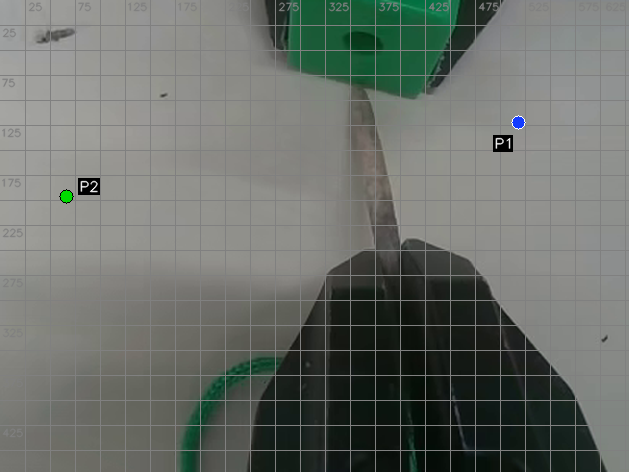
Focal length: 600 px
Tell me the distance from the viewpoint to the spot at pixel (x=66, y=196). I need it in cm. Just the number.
11.3
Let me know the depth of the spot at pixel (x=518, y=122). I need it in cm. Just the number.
12.3
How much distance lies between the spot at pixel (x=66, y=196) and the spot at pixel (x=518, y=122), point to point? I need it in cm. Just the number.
9.0
